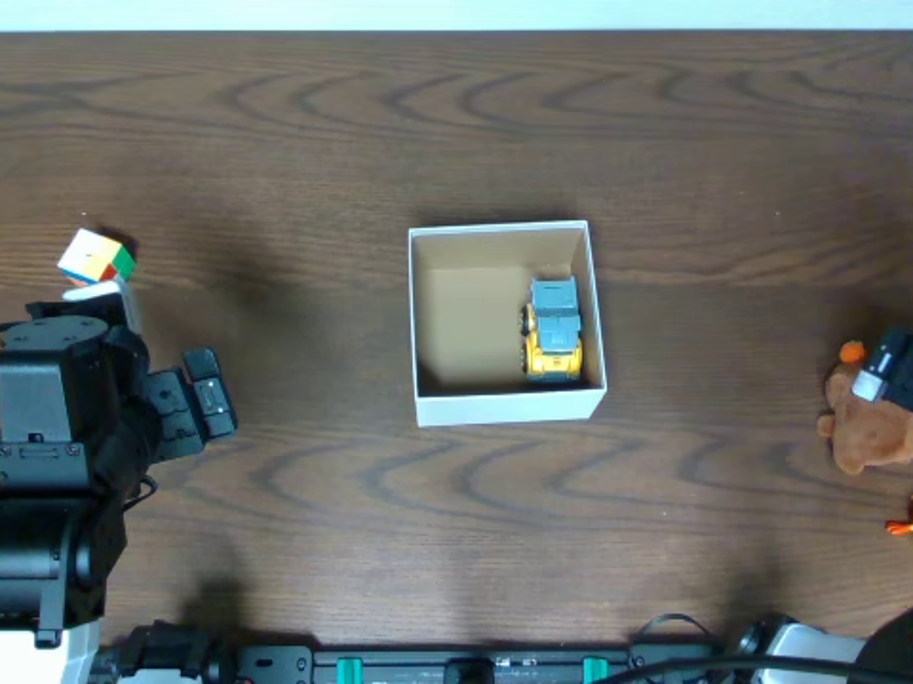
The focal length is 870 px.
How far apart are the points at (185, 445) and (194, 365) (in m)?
0.056
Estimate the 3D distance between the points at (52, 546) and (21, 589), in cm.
2.4
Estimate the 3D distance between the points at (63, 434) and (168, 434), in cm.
13.9
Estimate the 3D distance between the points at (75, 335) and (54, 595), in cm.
14.1
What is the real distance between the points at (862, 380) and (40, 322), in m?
0.657
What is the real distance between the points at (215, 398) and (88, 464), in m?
0.150
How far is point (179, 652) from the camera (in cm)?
68.7
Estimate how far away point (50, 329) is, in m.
0.490
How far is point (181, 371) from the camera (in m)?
0.593
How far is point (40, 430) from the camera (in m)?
0.462
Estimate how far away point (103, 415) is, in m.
0.492
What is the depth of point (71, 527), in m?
0.430
